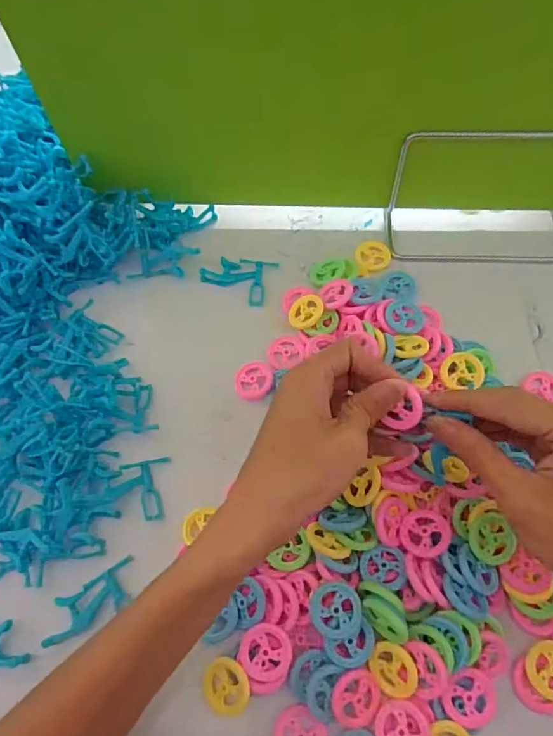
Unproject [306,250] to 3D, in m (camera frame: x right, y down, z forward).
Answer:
(0.026, -0.101, 0.417)

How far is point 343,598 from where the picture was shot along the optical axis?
0.279 m

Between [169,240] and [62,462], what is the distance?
203mm

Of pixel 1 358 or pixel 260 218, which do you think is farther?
pixel 260 218

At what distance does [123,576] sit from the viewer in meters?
0.315

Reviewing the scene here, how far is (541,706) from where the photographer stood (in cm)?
27.0

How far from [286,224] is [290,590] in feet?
0.977

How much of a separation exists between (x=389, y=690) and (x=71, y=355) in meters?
0.306

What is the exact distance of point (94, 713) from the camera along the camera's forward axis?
221mm

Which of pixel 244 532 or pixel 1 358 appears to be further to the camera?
pixel 1 358

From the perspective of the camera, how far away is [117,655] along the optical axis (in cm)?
22.7

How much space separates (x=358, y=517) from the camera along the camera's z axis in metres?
0.305

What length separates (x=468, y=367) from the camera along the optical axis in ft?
1.142

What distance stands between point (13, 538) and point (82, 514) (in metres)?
0.050

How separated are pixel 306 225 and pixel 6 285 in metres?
0.247

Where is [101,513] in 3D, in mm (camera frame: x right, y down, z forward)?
(-117, 97, 323)

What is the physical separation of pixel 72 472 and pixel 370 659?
22.0 centimetres

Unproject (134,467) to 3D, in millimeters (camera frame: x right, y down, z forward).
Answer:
(-99, 69, 337)

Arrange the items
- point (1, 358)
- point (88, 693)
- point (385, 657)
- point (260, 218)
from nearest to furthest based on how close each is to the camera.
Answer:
1. point (88, 693)
2. point (385, 657)
3. point (1, 358)
4. point (260, 218)

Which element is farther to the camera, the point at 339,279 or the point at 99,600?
the point at 339,279

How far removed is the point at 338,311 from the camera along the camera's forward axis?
1.241 ft

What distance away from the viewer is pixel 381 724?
268 mm

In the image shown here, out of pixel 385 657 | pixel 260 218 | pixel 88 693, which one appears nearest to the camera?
pixel 88 693
